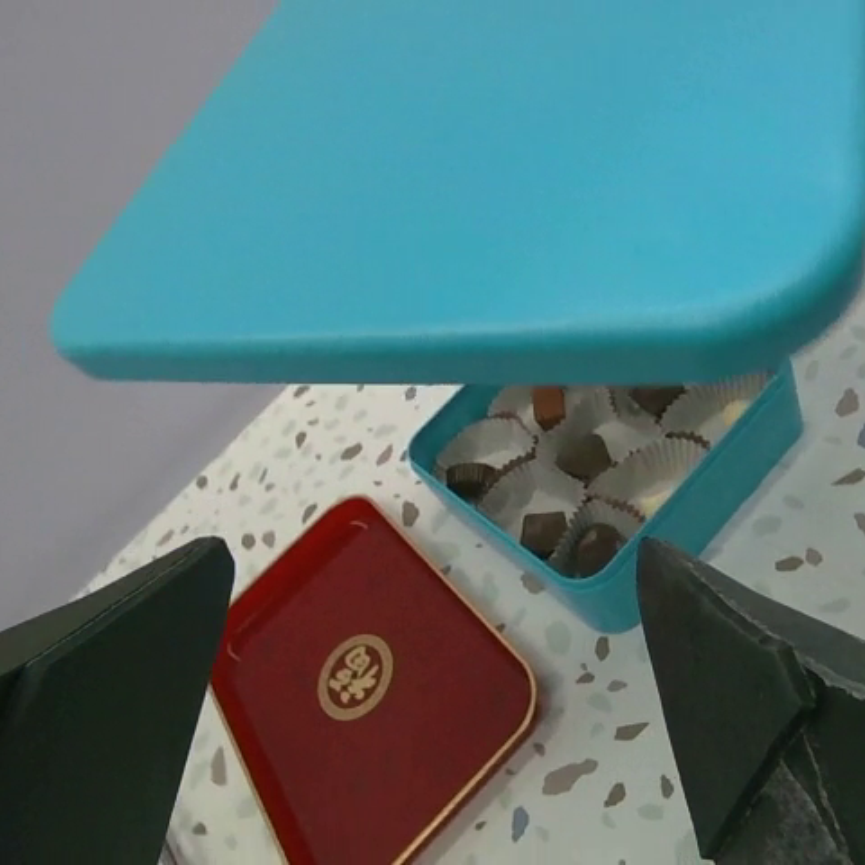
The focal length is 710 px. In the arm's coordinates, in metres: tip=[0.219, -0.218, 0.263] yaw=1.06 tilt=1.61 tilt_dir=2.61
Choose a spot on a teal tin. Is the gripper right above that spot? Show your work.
Teal tin: pixel (764, 433)
Where the gripper would land: (706, 845)
Gap right in the picture ≈ 0.086 m
Gap up in the picture ≈ 0.184 m
Picture right, in the arm's axes = (cos(yaw), sin(yaw)) = (cos(1.06), sin(1.06)) = (0.489, 0.872)
Picture up, in the arm's axes = (-sin(yaw), cos(yaw)) = (-0.872, 0.489)
Move = gap right * picture right + gap up * picture up = 0.086 * (0.489, 0.872) + 0.184 * (-0.872, 0.489) = (-0.118, 0.165) m
Goal = tip + move = (0.219, -0.218) + (-0.118, 0.165) = (0.101, -0.053) m
Length of the move = sqrt((-0.118)^2 + 0.165^2) = 0.203 m
Lined up (within 0.02 m)? 0.203 >= 0.02, so no
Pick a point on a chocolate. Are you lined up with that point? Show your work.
Chocolate: pixel (584, 458)
Where the gripper would land: (706, 845)
Gap right in the picture ≈ -0.019 m
Gap up in the picture ≈ 0.220 m
Picture right, in the arm's axes = (cos(yaw), sin(yaw)) = (cos(1.06), sin(1.06)) = (0.489, 0.872)
Picture up, in the arm's axes = (-sin(yaw), cos(yaw)) = (-0.872, 0.489)
Move = gap right * picture right + gap up * picture up = -0.019 * (0.489, 0.872) + 0.220 * (-0.872, 0.489) = (-0.201, 0.091) m
Goal = tip + move = (0.219, -0.218) + (-0.201, 0.091) = (0.018, -0.127) m
Length of the move = sqrt((-0.201)^2 + 0.091^2) = 0.221 m
Lined up (within 0.02 m)? 0.221 >= 0.02, so no
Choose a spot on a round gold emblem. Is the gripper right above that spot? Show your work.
Round gold emblem: pixel (355, 674)
Where the gripper would land: (706, 845)
Gap right in the picture ≈ -0.194 m
Gap up in the picture ≈ 0.121 m
Picture right, in the arm's axes = (cos(yaw), sin(yaw)) = (cos(1.06), sin(1.06)) = (0.489, 0.872)
Picture up, in the arm's axes = (-sin(yaw), cos(yaw)) = (-0.872, 0.489)
Move = gap right * picture right + gap up * picture up = -0.194 * (0.489, 0.872) + 0.121 * (-0.872, 0.489) = (-0.200, -0.110) m
Goal = tip + move = (0.219, -0.218) + (-0.200, -0.110) = (0.019, -0.328) m
Length of the move = sqrt((-0.200)^2 + (-0.110)^2) = 0.228 m
Lined up (within 0.02 m)? 0.228 >= 0.02, so no
